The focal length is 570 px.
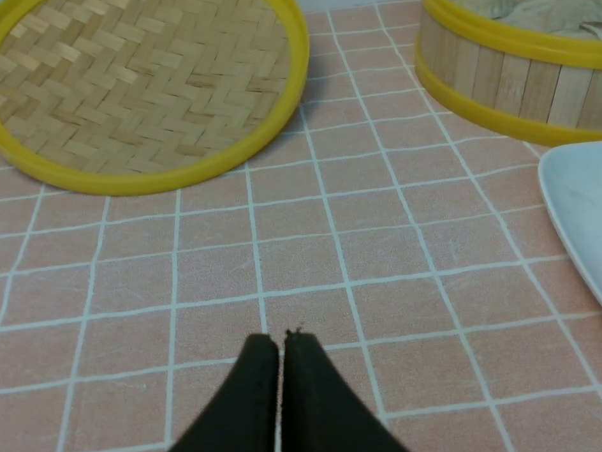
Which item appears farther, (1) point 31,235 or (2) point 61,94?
(2) point 61,94

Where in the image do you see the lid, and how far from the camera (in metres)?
(137, 91), 0.454 metres

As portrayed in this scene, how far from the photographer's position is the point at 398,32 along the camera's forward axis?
0.550m

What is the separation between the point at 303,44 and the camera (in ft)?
1.483

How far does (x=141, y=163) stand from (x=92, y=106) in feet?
0.260

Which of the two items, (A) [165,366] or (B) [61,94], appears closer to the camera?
(A) [165,366]

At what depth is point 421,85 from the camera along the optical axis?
47.4 cm

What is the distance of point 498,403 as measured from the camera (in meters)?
0.260

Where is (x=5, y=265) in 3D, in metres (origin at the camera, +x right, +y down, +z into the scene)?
(-0.178, 0.024, 0.338)

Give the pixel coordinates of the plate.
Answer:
[597, 205]

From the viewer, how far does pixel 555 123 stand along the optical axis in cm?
39.0

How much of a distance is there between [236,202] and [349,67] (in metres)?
0.197

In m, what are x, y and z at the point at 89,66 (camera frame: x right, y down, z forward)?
(-0.172, -0.130, 0.463)

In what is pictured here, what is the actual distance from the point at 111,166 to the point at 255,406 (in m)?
0.344

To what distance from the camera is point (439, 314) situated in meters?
0.299

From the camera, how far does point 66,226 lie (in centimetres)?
36.3

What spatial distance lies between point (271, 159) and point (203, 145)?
0.050 meters

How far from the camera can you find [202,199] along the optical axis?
0.378 m
